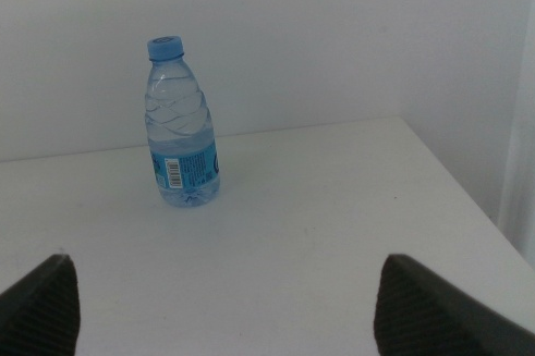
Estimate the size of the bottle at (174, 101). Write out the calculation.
True size ≈ 16.5 cm
Edge pixels: (164, 37), (192, 206)
Size in the image = √((192 - 164)² + (206 - 37)²) = 171 px
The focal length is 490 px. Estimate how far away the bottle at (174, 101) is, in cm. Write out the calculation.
Distance from the camera = focal length · true size / size in the image = 490 · 16.5 / 171 = 47.3 cm
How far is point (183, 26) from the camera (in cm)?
58.3
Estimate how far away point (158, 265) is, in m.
0.419
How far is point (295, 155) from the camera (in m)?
0.569
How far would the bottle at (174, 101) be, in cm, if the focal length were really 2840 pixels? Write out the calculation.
Distance from the camera = focal length · true size / size in the image = 2840 · 16.5 / 171 = 274.0 cm
